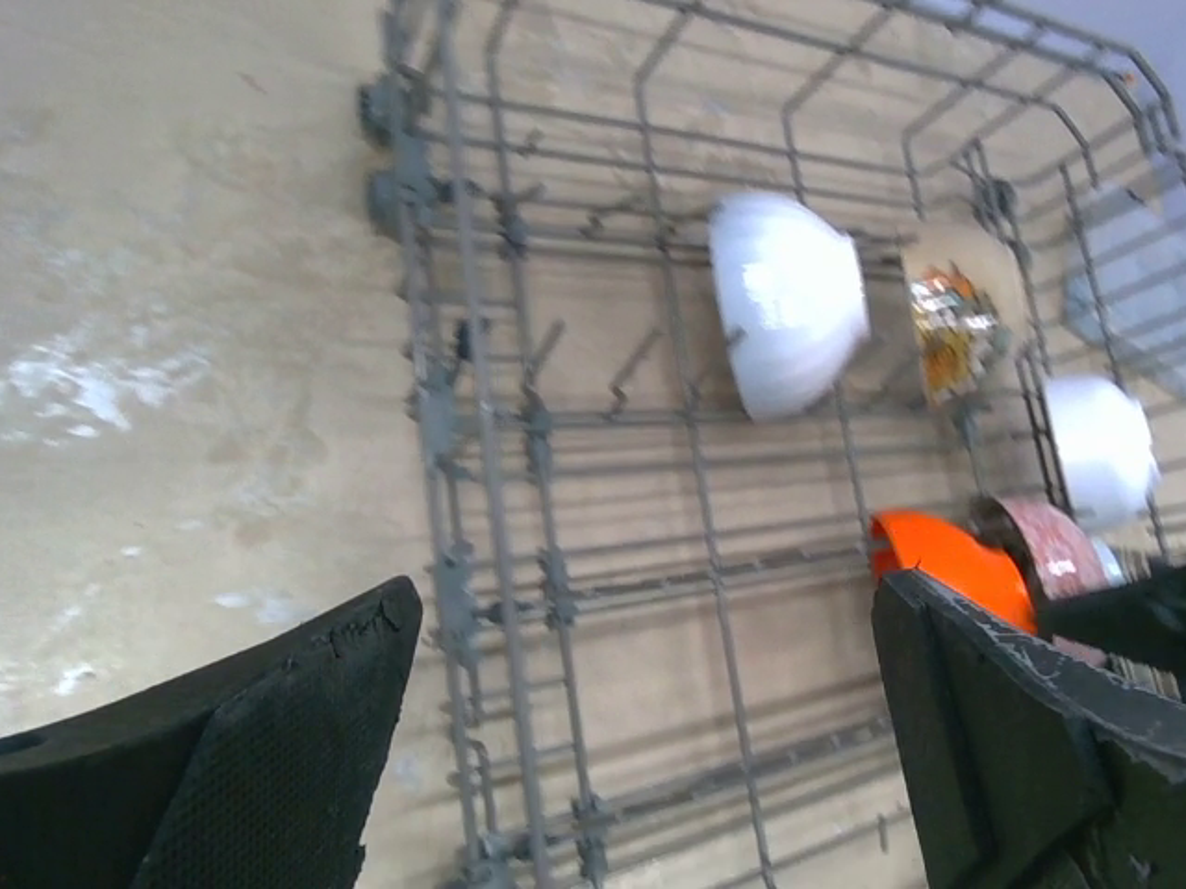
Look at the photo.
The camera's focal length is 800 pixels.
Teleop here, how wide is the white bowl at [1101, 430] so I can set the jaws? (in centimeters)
5.8 centimeters.

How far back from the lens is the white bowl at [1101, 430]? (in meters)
0.485 meters.

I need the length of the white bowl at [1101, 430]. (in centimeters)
9.6 centimeters.

